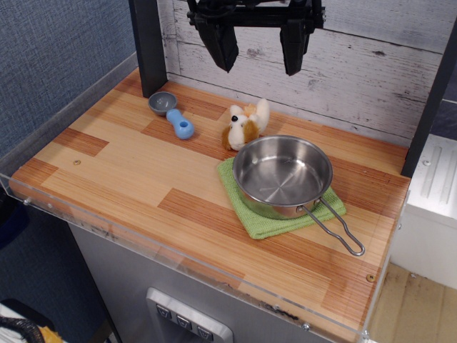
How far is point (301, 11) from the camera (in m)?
0.286
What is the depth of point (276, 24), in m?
0.302
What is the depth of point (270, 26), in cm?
30.5
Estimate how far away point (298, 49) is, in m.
0.302
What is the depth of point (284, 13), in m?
0.296
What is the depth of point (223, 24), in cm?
31.9
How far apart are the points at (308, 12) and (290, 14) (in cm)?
1.3
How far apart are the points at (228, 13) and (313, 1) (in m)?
0.064
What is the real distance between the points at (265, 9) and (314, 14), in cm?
3.6
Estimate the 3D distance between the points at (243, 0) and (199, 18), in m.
0.041
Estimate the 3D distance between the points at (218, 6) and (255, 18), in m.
0.033
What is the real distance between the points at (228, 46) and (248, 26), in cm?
3.3
